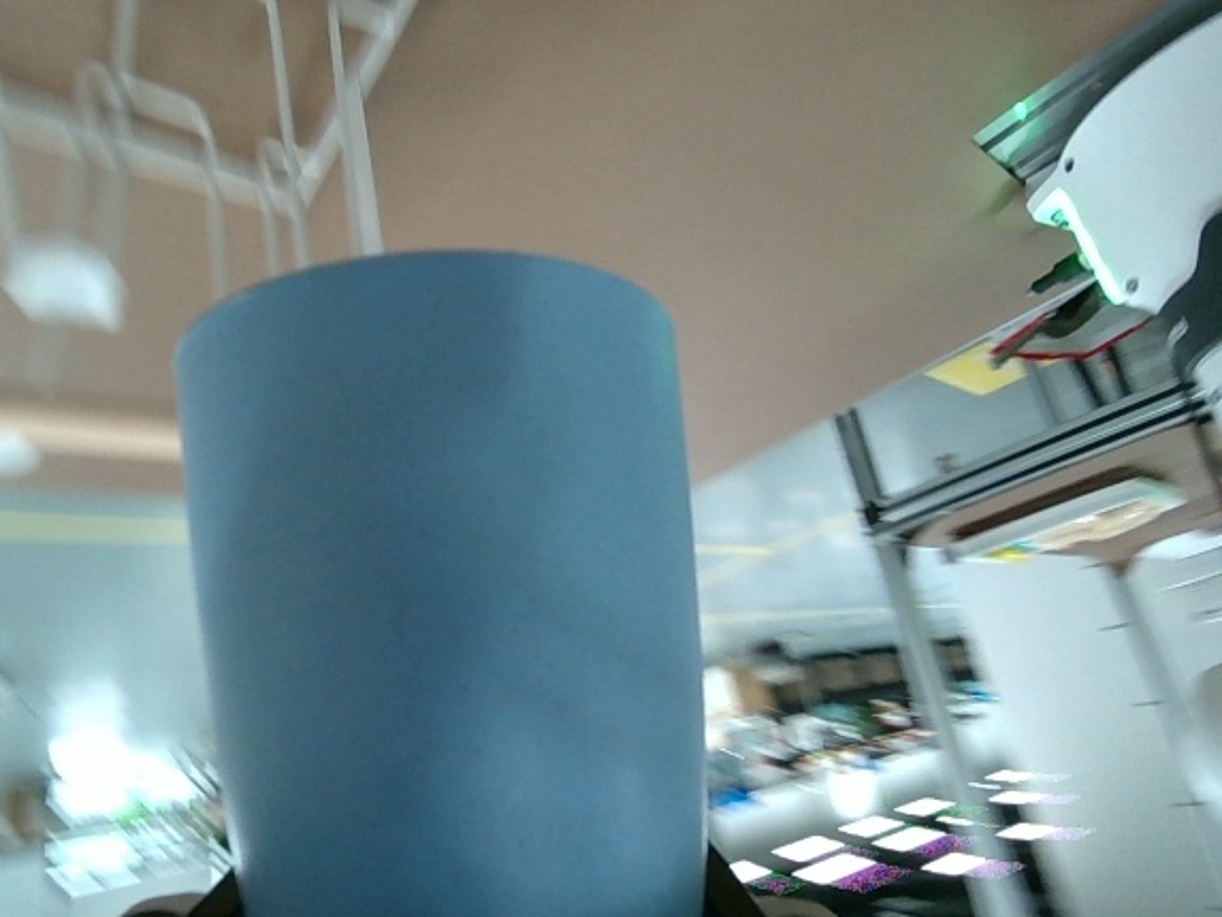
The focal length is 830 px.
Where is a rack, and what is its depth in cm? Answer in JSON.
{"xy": [135, 129], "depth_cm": 33.0}
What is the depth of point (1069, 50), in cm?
39.0
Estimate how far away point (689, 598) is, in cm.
11.9
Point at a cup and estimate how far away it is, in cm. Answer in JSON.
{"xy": [444, 640], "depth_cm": 9.7}
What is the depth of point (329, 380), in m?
0.097
